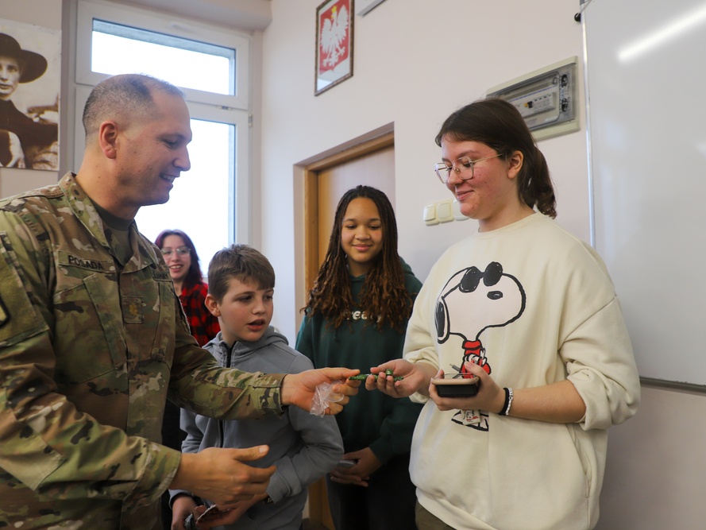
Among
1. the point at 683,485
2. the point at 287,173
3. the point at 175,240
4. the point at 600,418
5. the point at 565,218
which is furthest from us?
the point at 287,173

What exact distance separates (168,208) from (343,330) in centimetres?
259

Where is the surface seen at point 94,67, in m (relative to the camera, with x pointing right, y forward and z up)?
(-1.81, 3.86, 1.38)

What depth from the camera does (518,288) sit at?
121cm

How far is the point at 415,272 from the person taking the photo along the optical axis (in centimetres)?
269

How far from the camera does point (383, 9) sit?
9.71ft

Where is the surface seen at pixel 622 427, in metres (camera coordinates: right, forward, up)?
(0.82, 1.69, -0.50)

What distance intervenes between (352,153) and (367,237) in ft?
4.70

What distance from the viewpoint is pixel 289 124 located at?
3943 mm

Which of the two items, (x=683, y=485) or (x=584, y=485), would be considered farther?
(x=683, y=485)

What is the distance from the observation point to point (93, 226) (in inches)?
45.4

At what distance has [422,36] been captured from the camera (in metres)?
2.66

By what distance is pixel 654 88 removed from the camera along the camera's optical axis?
5.30ft

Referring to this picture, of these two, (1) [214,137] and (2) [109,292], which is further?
(1) [214,137]

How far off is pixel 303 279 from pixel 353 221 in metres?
1.77

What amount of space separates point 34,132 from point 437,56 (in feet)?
8.26

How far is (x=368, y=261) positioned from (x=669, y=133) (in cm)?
104

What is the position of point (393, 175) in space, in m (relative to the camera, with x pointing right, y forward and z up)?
(0.22, 3.01, 0.49)

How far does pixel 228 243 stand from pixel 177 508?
2.88 m

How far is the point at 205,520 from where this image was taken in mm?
1500

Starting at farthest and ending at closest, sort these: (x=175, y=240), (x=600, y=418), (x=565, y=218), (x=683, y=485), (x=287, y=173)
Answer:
(x=287, y=173) → (x=175, y=240) → (x=565, y=218) → (x=683, y=485) → (x=600, y=418)

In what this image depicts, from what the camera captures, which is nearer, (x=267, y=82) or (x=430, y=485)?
(x=430, y=485)

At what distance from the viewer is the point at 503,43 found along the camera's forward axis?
2184 mm
